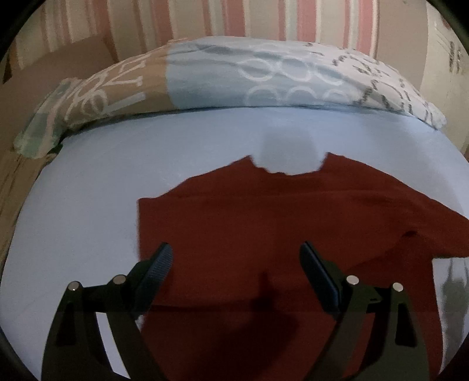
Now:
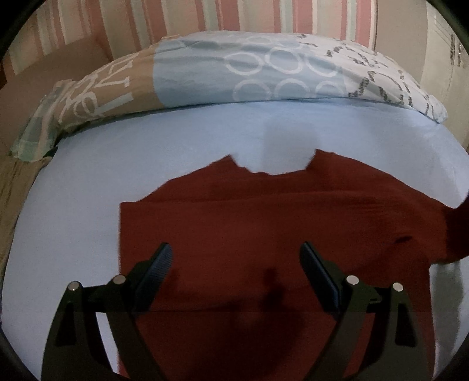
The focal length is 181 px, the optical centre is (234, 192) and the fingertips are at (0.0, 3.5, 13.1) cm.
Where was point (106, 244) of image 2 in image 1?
[123, 239]
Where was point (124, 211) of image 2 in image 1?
[142, 207]
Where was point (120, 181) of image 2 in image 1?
[136, 178]
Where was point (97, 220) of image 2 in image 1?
[112, 216]
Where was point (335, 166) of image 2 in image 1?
[346, 168]
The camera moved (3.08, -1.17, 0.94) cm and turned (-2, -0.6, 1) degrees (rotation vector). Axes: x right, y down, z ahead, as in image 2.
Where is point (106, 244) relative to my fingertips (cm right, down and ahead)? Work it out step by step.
Match in image 1: (123, 239)
Lens distortion: too large to triangulate
Estimated depth ≈ 20.7 cm
Right of the camera ≈ -18.7 cm
Down from the camera ≈ 7.5 cm
Offset = (right, down, depth) − fingertips = (-18.7, 7.5, 20.7) − (0.0, 3.5, 13.1) = (-18.7, 4.0, 7.6) cm
Between the fingers? no
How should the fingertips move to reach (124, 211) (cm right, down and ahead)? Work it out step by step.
Match in image 1: (142, 207)
Lens distortion: too large to triangulate
Estimated depth ≈ 22.3 cm
Right of the camera ≈ -15.8 cm
Down from the camera ≈ 2.7 cm
Offset = (right, down, depth) − fingertips = (-15.8, 2.7, 22.3) − (0.0, 3.5, 13.1) = (-15.8, -0.8, 9.2) cm
Between the fingers? no
